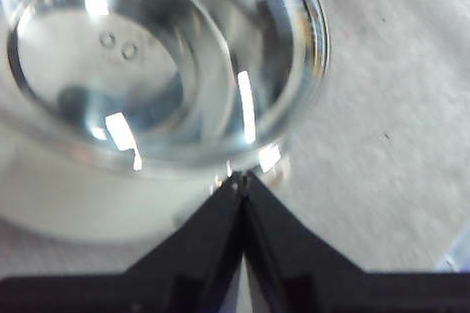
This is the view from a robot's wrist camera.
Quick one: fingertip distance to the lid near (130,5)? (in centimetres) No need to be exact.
The gap from the gripper tips to the lid near (130,5) is around 28 centimetres.
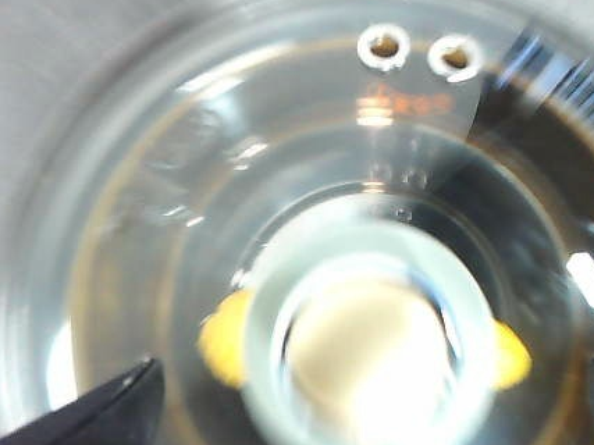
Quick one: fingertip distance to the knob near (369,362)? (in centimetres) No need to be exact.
The gap from the gripper tips to the knob near (369,362) is around 2 centimetres.
